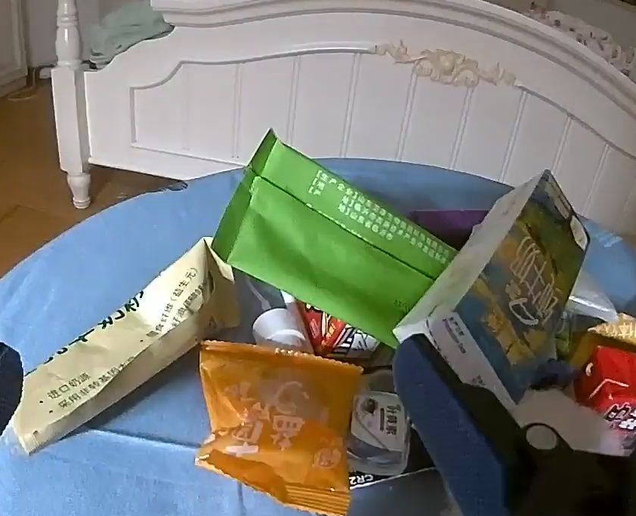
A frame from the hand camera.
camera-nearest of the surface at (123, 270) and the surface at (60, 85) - The surface at (123, 270).
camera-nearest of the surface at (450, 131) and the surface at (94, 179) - The surface at (450, 131).
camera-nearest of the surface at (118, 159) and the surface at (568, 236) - The surface at (568, 236).
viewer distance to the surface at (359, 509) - 16.9 cm.
